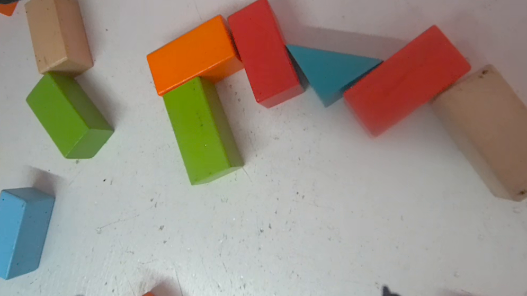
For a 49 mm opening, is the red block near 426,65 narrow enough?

yes

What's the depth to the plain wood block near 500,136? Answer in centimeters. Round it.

18 cm

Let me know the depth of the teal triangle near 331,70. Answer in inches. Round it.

8 in

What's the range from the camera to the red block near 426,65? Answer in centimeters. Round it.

19 cm

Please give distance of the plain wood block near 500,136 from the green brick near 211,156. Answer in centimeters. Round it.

16 cm

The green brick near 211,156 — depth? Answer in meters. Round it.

0.23 m

